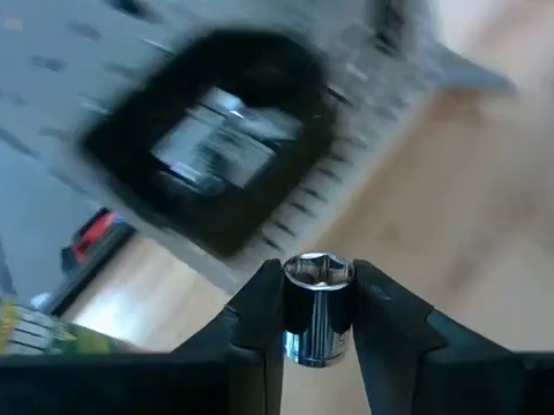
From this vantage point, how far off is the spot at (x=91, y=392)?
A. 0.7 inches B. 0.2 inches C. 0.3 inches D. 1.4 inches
D. 1.4 inches
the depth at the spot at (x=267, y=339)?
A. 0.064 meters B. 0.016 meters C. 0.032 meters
A. 0.064 meters
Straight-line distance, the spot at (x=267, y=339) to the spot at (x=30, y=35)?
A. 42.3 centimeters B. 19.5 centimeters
B. 19.5 centimeters
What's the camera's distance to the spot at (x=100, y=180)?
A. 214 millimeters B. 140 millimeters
A. 214 millimeters
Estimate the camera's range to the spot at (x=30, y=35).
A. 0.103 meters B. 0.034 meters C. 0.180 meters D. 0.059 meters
C. 0.180 meters
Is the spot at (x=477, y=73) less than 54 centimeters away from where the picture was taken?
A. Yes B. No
A. Yes
